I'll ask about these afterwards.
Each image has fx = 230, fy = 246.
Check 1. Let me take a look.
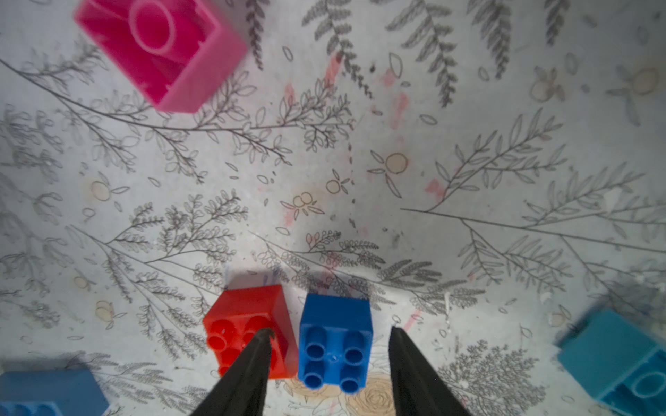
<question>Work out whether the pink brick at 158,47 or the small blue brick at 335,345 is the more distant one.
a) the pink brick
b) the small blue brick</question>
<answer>b) the small blue brick</answer>
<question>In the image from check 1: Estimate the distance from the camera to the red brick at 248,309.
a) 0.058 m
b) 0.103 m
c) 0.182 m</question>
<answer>b) 0.103 m</answer>
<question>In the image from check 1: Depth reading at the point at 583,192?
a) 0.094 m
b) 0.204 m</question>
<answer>a) 0.094 m</answer>
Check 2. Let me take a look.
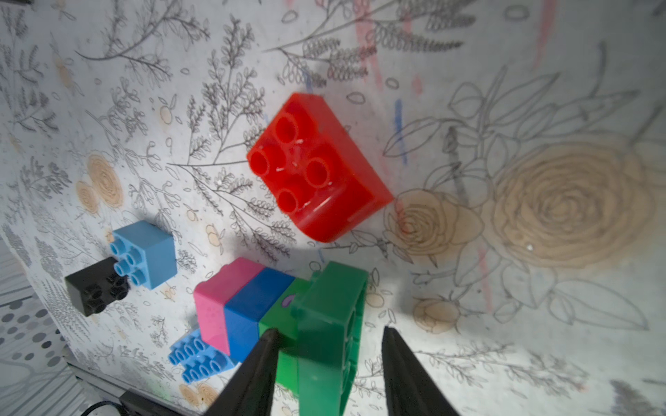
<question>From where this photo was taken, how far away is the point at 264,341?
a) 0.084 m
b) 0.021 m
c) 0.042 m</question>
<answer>a) 0.084 m</answer>
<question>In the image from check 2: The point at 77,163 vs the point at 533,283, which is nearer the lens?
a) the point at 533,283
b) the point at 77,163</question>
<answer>a) the point at 533,283</answer>
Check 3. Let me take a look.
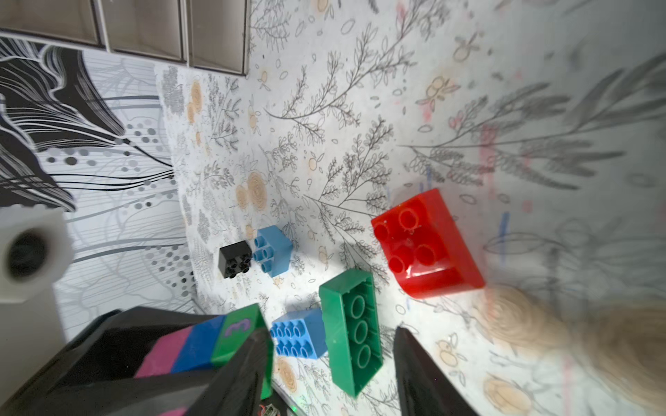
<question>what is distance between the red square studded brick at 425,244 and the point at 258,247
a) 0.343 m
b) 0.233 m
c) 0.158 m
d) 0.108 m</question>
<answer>c) 0.158 m</answer>
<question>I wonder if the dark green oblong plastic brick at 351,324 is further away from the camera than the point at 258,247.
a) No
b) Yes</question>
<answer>a) No</answer>
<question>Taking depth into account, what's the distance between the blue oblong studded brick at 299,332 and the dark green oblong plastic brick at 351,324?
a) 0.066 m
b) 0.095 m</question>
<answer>a) 0.066 m</answer>
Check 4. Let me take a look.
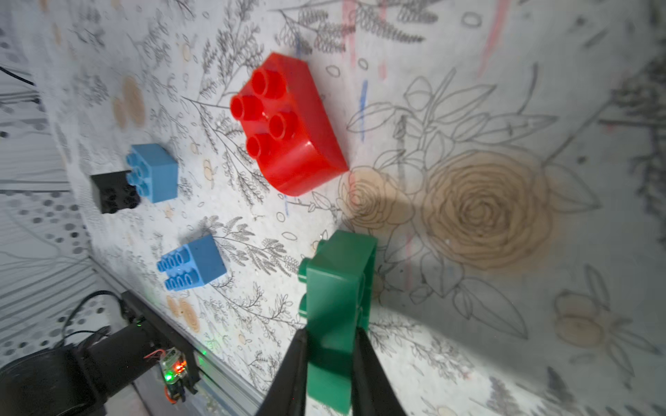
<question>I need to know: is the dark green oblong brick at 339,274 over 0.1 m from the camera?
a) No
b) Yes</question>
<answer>a) No</answer>
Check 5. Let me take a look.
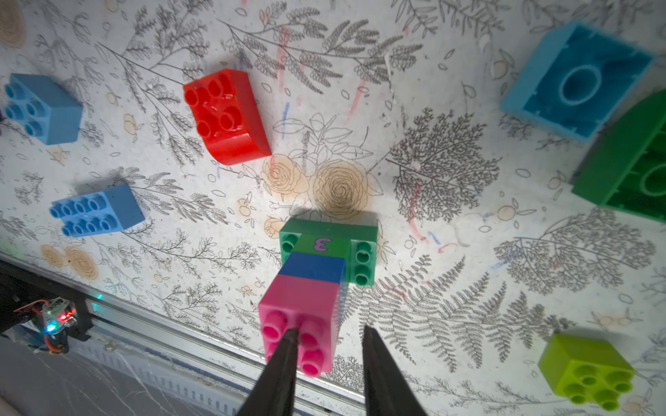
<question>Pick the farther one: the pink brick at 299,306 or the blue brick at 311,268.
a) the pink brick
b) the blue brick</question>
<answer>b) the blue brick</answer>
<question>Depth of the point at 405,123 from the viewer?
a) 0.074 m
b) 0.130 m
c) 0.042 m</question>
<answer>b) 0.130 m</answer>
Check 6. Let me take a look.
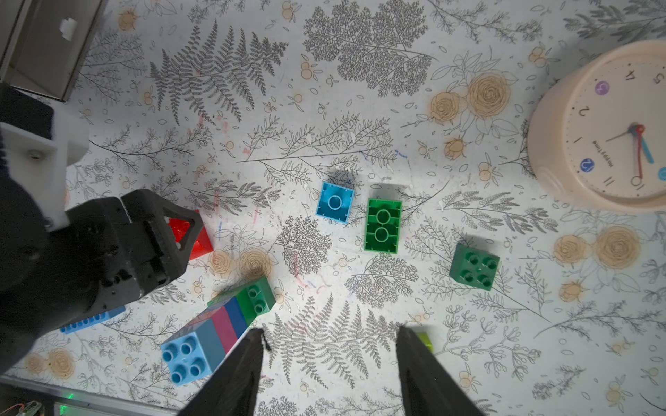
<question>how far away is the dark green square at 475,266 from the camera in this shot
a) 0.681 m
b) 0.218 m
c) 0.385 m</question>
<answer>b) 0.218 m</answer>
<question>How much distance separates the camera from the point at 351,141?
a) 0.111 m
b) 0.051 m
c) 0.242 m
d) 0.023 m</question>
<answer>c) 0.242 m</answer>
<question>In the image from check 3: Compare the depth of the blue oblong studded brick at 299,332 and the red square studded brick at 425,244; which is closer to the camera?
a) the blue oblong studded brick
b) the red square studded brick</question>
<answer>b) the red square studded brick</answer>
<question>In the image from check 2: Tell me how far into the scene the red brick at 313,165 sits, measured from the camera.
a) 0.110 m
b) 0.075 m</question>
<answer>b) 0.075 m</answer>
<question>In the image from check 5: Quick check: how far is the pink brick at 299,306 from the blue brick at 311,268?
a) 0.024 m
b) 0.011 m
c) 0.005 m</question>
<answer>a) 0.024 m</answer>
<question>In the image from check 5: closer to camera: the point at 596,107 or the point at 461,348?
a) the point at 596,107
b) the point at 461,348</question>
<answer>a) the point at 596,107</answer>
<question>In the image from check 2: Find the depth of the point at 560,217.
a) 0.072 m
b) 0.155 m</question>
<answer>a) 0.072 m</answer>
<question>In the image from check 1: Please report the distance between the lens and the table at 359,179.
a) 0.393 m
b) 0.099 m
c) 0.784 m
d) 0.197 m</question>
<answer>b) 0.099 m</answer>
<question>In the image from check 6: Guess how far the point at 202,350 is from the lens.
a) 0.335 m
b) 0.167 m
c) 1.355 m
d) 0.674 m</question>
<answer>b) 0.167 m</answer>
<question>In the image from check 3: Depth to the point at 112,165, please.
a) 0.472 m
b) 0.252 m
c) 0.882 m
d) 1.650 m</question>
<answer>a) 0.472 m</answer>
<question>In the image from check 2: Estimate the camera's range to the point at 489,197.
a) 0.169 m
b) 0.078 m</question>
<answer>b) 0.078 m</answer>
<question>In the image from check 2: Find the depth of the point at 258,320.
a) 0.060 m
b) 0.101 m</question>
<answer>b) 0.101 m</answer>
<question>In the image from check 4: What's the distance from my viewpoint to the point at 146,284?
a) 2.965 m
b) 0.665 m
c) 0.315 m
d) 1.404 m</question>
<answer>c) 0.315 m</answer>
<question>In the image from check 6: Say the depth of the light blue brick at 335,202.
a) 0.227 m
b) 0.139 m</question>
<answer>a) 0.227 m</answer>
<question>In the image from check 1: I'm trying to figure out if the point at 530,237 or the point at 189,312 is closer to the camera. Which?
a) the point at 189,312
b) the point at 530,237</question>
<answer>b) the point at 530,237</answer>
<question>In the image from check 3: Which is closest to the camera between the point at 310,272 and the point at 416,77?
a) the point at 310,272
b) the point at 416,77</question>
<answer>b) the point at 416,77</answer>
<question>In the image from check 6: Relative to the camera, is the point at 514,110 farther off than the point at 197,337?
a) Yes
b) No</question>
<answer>a) Yes</answer>
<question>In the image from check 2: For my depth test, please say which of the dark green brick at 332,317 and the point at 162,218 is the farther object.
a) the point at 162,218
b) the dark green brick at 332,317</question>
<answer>a) the point at 162,218</answer>
